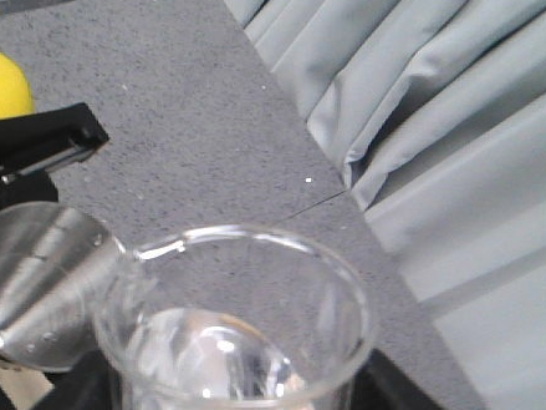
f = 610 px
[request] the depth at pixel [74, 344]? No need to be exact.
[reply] ~16 centimeters
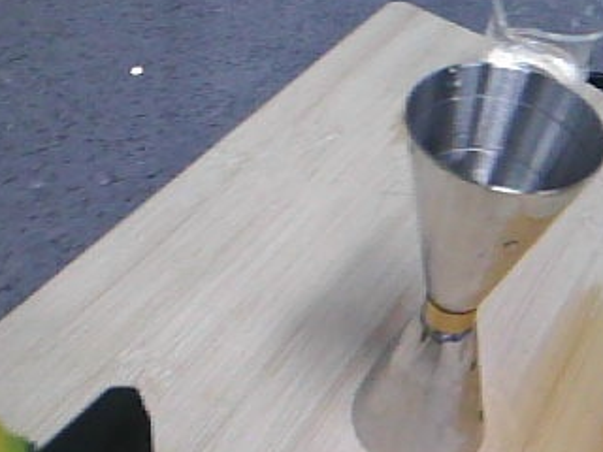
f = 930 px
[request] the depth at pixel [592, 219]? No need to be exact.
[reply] ~36 centimeters
